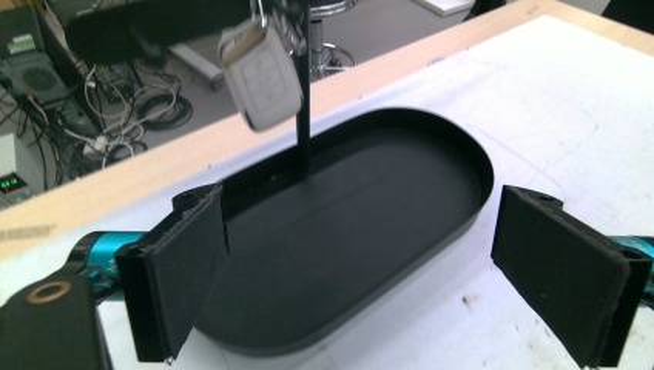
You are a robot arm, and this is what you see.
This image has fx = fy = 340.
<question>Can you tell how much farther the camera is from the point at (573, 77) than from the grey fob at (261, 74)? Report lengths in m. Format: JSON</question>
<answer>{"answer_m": 0.249}</answer>
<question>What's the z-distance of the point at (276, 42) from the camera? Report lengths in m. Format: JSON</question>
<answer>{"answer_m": 0.184}</answer>
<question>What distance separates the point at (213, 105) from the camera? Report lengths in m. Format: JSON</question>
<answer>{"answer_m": 1.433}</answer>
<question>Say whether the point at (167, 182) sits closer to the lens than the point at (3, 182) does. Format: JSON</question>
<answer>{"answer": true}</answer>
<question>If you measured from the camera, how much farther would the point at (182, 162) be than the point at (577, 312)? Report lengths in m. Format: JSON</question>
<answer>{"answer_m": 0.306}</answer>
